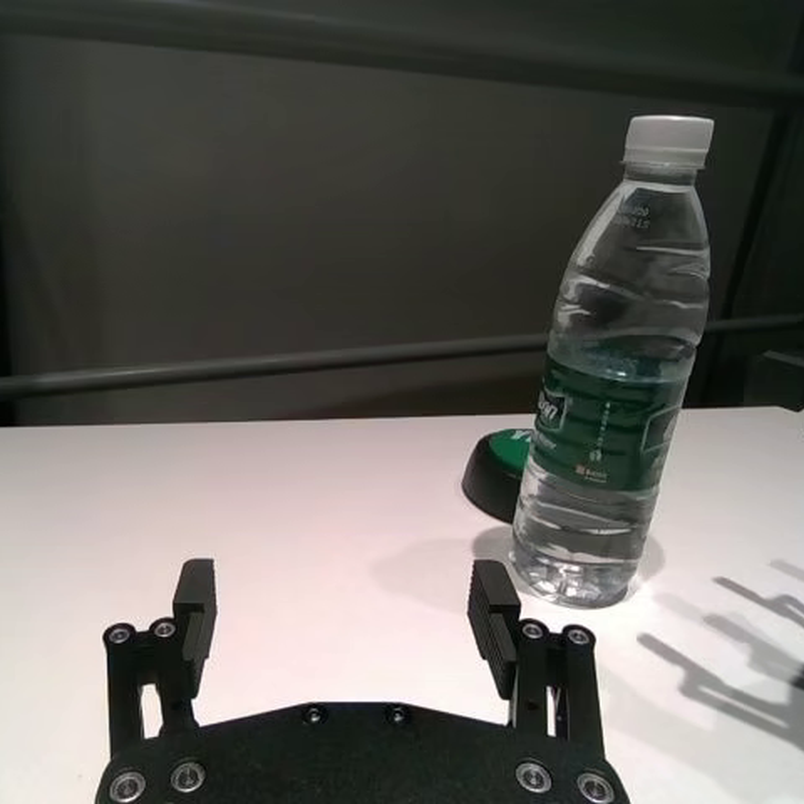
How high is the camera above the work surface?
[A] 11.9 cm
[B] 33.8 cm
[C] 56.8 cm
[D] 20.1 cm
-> D
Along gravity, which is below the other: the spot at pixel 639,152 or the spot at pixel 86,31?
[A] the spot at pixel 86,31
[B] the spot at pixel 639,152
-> B
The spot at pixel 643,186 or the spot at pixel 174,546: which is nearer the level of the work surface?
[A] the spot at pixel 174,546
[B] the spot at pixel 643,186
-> A
